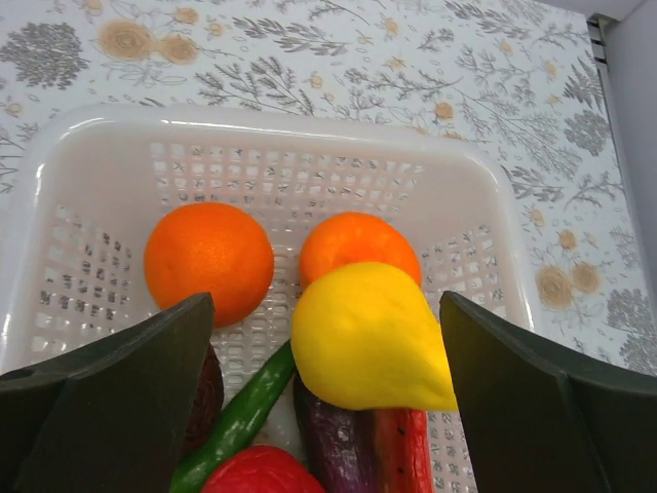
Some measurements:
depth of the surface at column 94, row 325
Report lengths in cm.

21.8 centimeters

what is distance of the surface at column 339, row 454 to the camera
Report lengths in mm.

216 millimeters

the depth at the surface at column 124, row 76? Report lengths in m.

0.319 meters

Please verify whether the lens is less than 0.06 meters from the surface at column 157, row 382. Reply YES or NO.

NO

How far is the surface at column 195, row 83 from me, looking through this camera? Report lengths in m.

0.333 meters

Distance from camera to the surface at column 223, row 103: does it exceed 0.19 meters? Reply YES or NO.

YES

